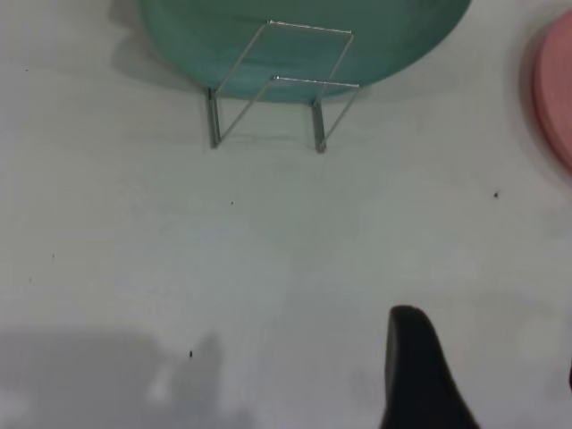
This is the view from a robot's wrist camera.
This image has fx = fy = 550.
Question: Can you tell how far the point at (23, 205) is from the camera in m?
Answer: 0.356

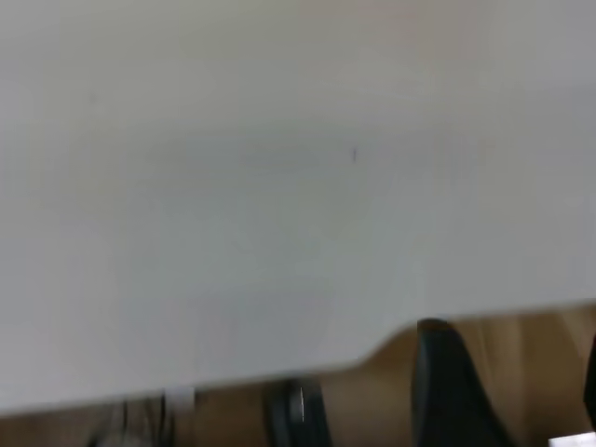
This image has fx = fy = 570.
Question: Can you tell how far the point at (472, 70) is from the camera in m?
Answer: 0.475

